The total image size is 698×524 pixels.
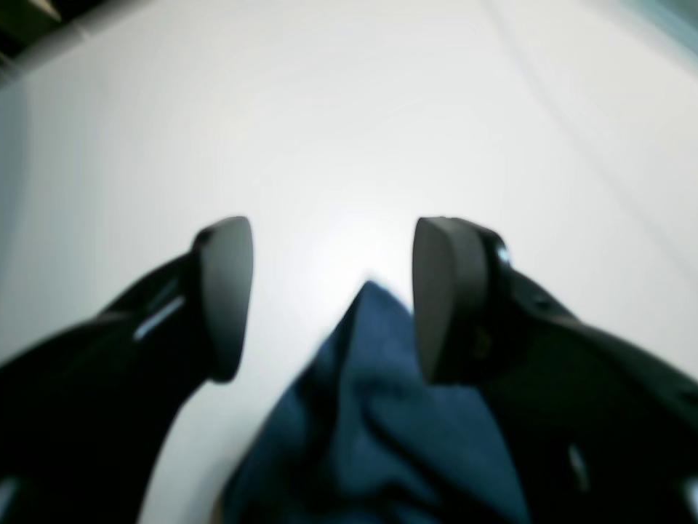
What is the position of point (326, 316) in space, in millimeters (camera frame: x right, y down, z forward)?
(-13, 32, 234)

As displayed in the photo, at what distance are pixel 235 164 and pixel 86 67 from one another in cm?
13.3

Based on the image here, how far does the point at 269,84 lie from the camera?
0.311 meters

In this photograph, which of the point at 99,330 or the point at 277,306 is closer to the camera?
the point at 99,330

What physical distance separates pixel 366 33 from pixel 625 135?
0.871 ft

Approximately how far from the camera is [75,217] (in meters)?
0.226

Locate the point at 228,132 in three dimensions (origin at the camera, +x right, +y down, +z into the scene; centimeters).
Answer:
(-8.6, -9.3, 28.1)

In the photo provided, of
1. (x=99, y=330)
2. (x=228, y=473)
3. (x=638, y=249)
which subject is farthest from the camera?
(x=638, y=249)

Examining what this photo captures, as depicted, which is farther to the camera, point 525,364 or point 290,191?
point 290,191

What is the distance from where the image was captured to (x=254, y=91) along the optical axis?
30.5 cm

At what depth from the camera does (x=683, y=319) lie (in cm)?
29.7

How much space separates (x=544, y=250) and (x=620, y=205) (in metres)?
0.103

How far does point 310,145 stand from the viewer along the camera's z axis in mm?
293

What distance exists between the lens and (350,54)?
0.347 m

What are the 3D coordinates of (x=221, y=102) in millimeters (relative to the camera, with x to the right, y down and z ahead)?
(-95, -119, 292)

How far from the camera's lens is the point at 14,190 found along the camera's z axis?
0.737 ft

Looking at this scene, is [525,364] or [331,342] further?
[331,342]

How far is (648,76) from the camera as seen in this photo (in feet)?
1.460

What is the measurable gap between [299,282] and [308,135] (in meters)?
0.121

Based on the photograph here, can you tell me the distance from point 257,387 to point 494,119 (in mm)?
298

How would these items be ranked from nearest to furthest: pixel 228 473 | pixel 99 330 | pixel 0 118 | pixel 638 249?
pixel 99 330
pixel 228 473
pixel 0 118
pixel 638 249

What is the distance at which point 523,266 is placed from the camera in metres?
0.286

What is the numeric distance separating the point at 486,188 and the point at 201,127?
21.8 cm
